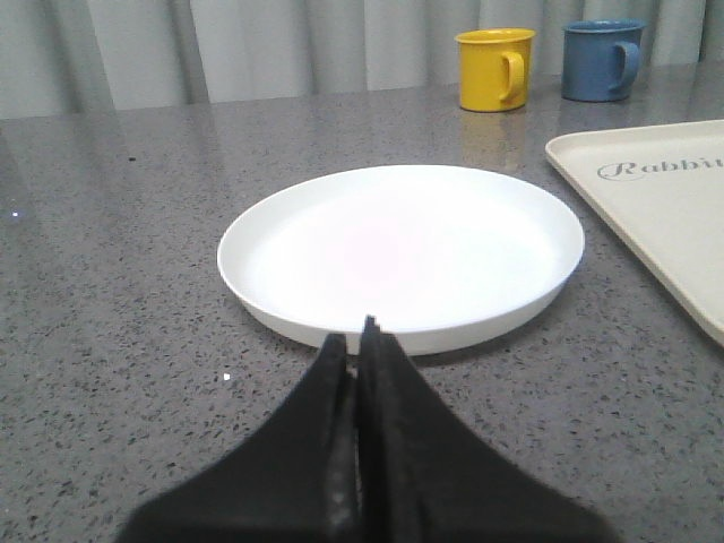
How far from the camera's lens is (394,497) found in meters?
0.070

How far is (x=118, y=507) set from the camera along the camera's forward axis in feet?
0.571

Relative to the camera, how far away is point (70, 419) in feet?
0.693

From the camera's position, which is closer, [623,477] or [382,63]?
[623,477]

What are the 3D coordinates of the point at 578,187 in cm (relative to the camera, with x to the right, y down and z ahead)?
(13.1, -3.6, 33.8)

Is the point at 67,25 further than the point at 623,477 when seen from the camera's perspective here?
Yes

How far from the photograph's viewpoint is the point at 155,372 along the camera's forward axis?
0.762 feet

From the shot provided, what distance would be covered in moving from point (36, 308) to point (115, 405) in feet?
0.349

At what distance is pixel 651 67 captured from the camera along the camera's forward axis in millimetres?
675

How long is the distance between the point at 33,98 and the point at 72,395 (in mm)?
603

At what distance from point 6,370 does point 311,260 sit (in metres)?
0.148

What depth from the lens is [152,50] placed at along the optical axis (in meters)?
0.669

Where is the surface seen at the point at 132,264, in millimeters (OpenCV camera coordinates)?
(-134, 10, 324)

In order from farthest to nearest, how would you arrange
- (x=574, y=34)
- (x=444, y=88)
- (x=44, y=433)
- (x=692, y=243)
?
1. (x=444, y=88)
2. (x=574, y=34)
3. (x=692, y=243)
4. (x=44, y=433)

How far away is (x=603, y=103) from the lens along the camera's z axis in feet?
1.797

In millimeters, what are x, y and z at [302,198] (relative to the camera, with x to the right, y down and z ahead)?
(-39, -31, 358)

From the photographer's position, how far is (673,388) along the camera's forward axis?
199mm

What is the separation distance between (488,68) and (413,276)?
0.325 metres

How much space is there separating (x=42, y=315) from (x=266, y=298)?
0.115 m

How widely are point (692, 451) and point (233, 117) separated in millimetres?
557

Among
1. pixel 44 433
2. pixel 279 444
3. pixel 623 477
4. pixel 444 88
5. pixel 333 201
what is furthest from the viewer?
pixel 444 88

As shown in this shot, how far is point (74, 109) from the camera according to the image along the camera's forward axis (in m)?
0.712
